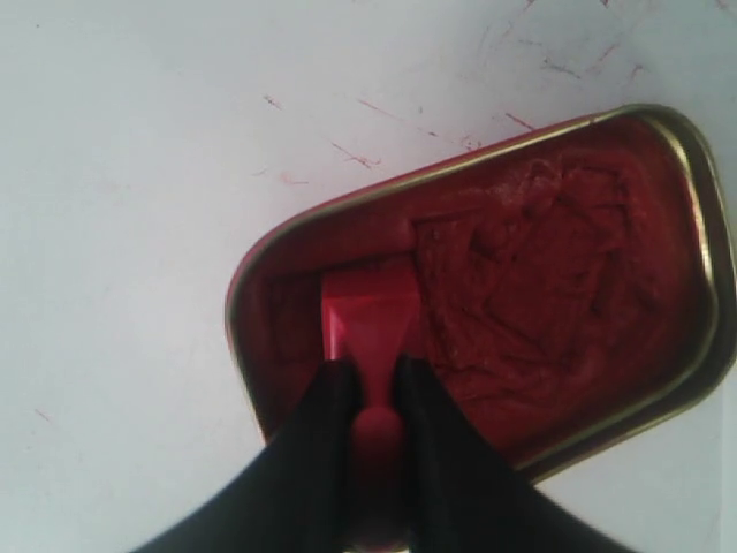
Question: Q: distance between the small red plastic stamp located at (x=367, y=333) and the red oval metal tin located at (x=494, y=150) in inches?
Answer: 3.0

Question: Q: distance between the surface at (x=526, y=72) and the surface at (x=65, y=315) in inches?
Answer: 6.4

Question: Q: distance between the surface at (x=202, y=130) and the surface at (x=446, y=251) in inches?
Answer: 3.2

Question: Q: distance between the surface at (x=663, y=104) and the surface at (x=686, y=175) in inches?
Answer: 0.9

